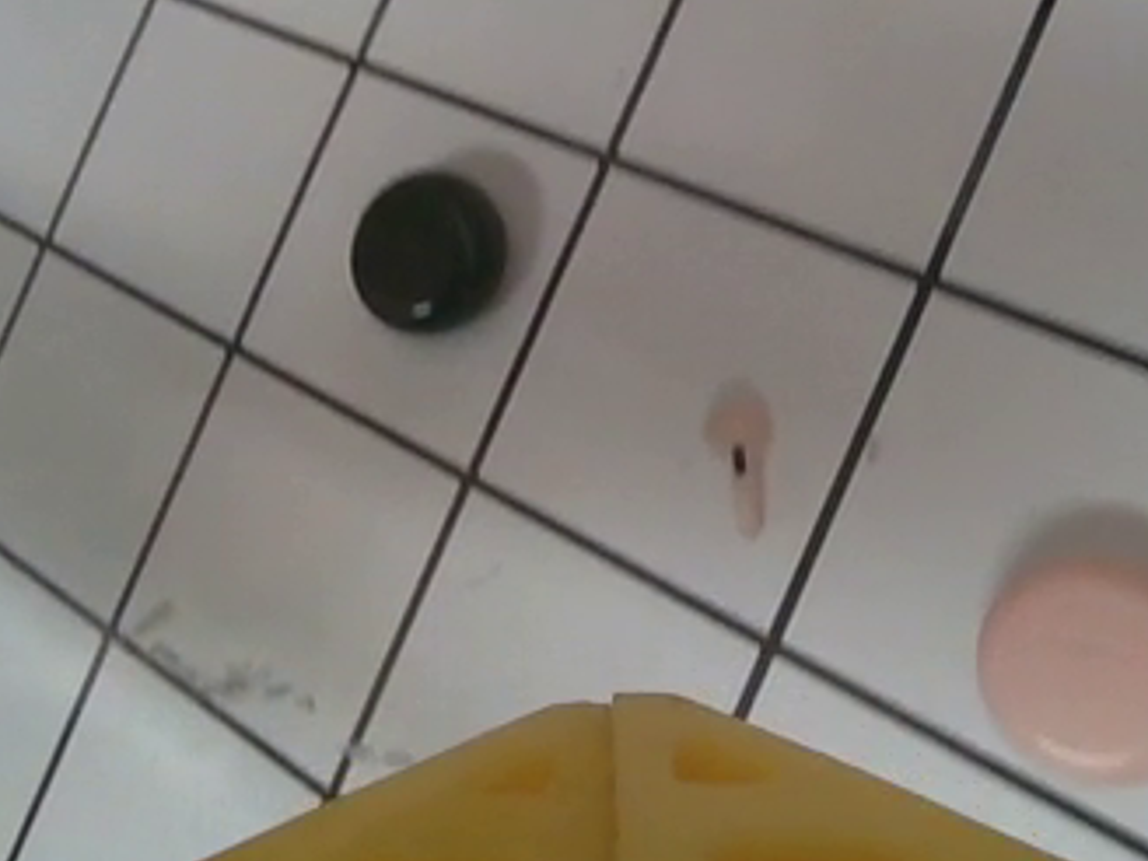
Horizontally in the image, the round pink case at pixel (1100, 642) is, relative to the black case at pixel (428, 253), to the right.
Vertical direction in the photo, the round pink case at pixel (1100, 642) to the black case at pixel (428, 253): up.
